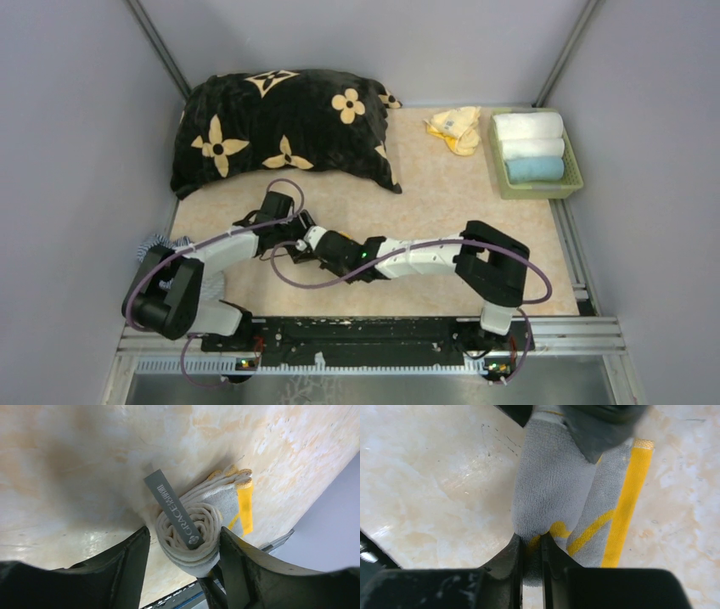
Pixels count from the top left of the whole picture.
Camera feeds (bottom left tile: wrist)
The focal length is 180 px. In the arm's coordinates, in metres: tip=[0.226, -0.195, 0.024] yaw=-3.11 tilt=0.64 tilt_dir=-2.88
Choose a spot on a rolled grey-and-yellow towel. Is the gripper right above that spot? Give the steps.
Rolled grey-and-yellow towel: at (213, 496)
Where the gripper would land: (170, 517)
Offset right in the image ≈ 0.032 m
Offset up in the image ≈ 0.020 m
Image right, in the arm's axes = (cos(yaw), sin(yaw)) = (cos(-3.11), sin(-3.11)) = (-1.000, -0.032)
Image up, in the arm's axes = (-sin(yaw), cos(yaw)) = (0.032, -1.000)
Move = offset right × image right + offset up × image up = 0.032 × (-1.000, -0.032) + 0.020 × (0.032, -1.000) = (-0.031, -0.021) m
Target = tip + move = (0.226, -0.195) + (-0.031, -0.021) = (0.195, -0.216) m
Length of the move = √((-0.031)² + (-0.021)²) = 0.037 m
Lined up (within 0.02 m)? 0.037 ≥ 0.02, so no
